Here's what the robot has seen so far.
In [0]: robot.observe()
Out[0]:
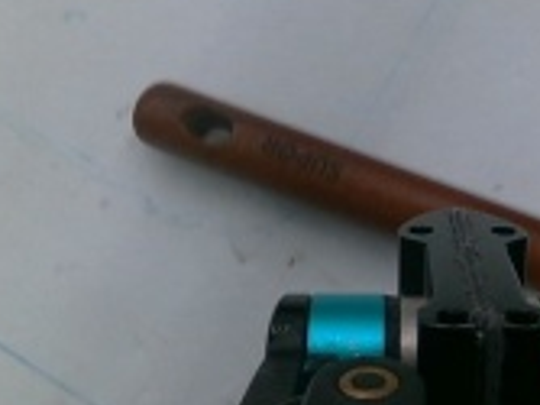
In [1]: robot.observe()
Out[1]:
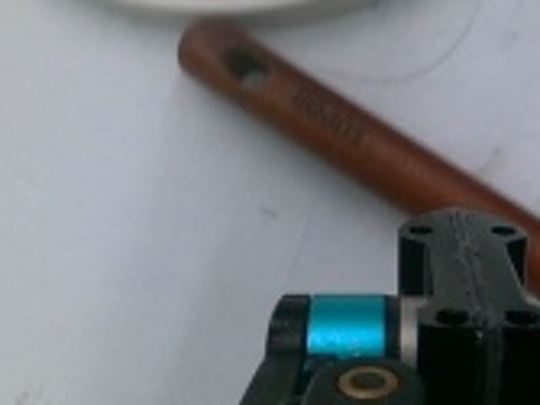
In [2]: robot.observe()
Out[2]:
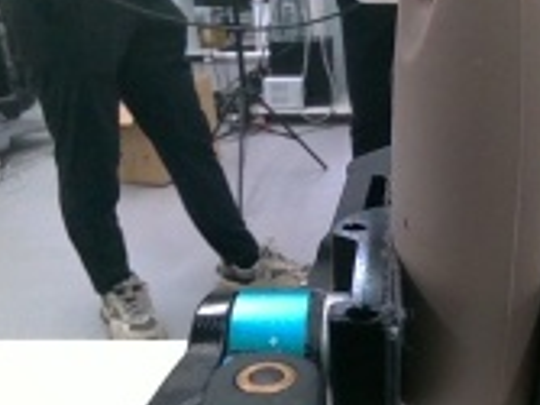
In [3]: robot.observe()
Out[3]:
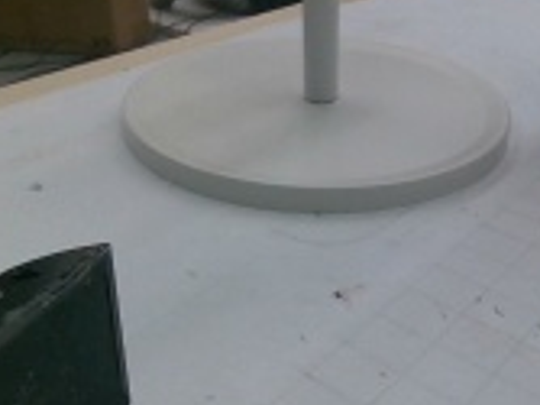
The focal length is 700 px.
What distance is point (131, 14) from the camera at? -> ~235.5 centimetres
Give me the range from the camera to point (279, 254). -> ~28.5 centimetres
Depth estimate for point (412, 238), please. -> ~29.2 centimetres
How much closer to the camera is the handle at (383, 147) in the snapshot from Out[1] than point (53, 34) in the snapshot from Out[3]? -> 214.5 centimetres
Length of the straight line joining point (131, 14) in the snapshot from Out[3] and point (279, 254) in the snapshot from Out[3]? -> ~220.2 centimetres
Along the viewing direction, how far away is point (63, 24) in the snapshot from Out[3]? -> ~229.3 centimetres
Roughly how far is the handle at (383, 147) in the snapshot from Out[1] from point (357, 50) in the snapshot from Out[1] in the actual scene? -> ~3.7 centimetres
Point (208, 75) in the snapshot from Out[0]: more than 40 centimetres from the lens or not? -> nope
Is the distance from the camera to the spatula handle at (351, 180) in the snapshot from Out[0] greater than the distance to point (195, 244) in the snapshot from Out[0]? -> nope
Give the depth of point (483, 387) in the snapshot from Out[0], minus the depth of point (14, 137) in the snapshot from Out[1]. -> -15.6 centimetres
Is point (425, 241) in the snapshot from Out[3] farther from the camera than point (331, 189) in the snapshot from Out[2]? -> nope
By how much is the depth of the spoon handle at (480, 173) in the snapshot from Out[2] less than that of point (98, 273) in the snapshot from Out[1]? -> 13.4 centimetres
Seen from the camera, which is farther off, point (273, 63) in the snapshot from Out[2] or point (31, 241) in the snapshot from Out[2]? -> point (273, 63) in the snapshot from Out[2]
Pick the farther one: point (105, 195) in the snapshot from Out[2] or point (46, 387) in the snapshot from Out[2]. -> point (105, 195) in the snapshot from Out[2]
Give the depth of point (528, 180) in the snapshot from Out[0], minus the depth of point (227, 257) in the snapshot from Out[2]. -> -176.9 centimetres
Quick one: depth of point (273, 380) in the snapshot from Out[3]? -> ~22.5 centimetres
